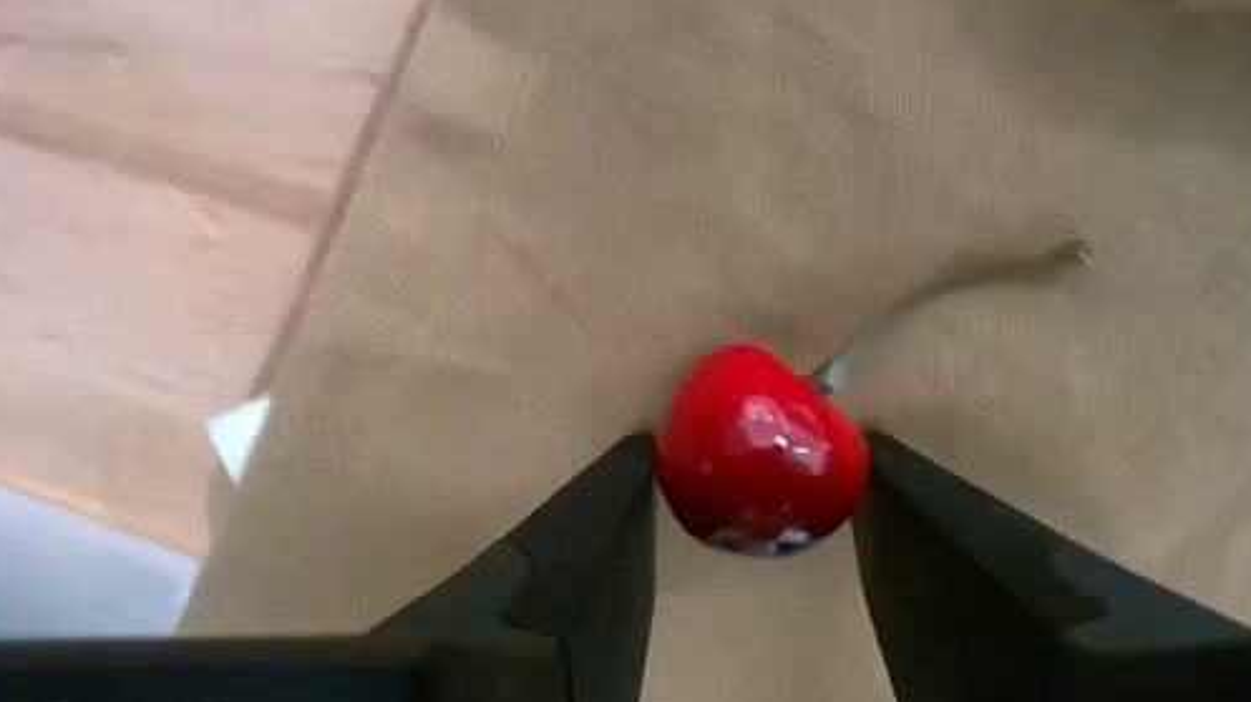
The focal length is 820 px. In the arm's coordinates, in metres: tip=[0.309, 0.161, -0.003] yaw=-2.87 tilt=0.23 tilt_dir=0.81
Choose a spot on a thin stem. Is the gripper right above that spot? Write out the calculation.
Thin stem: at (950, 285)
Where the gripper would land: (767, 463)
Gap right in the image: about 0.021 m
Gap up in the image: about 0.026 m
Image right, in the arm's axes = (cos(yaw), sin(yaw)) = (cos(-2.87), sin(-2.87)) = (-0.963, -0.268)
Image up, in the arm's axes = (-sin(yaw), cos(yaw)) = (0.268, -0.963)
Move = gap right * image right + gap up * image up = 0.021 * (-0.963, -0.268) + 0.026 * (0.268, -0.963) = (-0.013, -0.031) m
New position = tip + move = (0.309, 0.161) + (-0.013, -0.031) = (0.296, 0.130) m
Length of the move = sqrt((-0.013)^2 + (-0.031)^2) = 0.034 m
Lined up (within 0.02 m)? 0.034 >= 0.02, so no
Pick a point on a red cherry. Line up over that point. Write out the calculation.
Red cherry: at (763, 451)
Where the gripper would land: (767, 463)
Gap right in the image: about 0.001 m
Gap up in the image: about 0.011 m
Image right, in the arm's axes = (cos(yaw), sin(yaw)) = (cos(-2.87), sin(-2.87)) = (-0.963, -0.268)
Image up, in the arm's axes = (-sin(yaw), cos(yaw)) = (0.268, -0.963)
Move = gap right * image right + gap up * image up = 0.001 * (-0.963, -0.268) + 0.011 * (0.268, -0.963) = (0.002, -0.011) m
New position = tip + move = (0.309, 0.161) + (0.002, -0.011) = (0.311, 0.150) m
Length of the move = sqrt(0.002^2 + (-0.011)^2) = 0.011 m
Lined up before moving (within 0.02 m)? 0.011 < 0.02, so yes
